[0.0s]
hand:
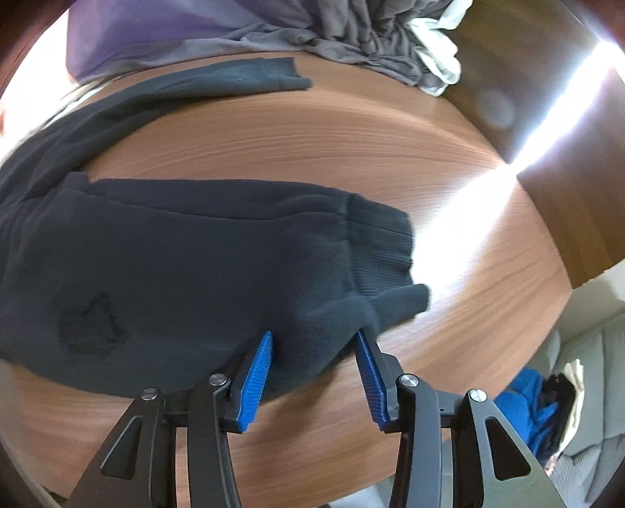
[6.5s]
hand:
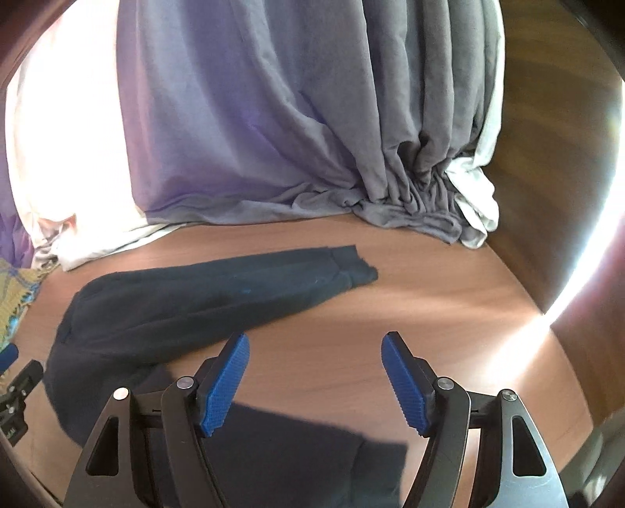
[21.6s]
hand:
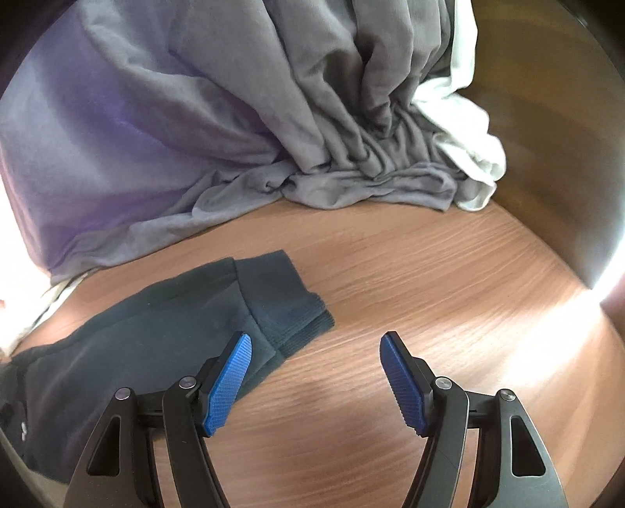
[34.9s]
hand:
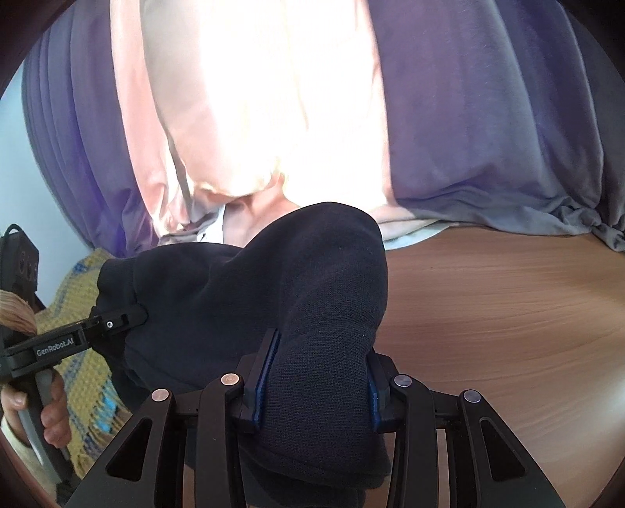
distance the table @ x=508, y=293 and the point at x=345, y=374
~32.1 cm.
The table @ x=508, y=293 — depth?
~26.1 cm.
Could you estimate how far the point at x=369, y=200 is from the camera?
~40.5 cm.
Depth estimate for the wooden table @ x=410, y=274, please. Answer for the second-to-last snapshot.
~22.2 cm.
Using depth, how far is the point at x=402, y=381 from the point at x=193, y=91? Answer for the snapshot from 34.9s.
~34.8 cm.
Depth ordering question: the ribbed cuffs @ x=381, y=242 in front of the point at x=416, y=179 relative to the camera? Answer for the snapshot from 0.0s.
Yep.
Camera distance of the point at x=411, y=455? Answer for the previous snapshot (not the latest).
~11.2 cm.
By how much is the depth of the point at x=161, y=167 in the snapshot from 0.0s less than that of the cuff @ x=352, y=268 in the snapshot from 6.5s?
19.9 cm.
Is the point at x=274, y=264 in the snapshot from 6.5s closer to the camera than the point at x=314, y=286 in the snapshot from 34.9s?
Nope.
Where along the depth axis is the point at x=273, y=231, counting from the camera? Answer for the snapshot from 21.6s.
~29.6 cm.
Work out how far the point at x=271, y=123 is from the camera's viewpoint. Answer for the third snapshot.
~22.3 cm.
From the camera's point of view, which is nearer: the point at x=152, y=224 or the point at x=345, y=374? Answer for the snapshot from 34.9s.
The point at x=345, y=374.
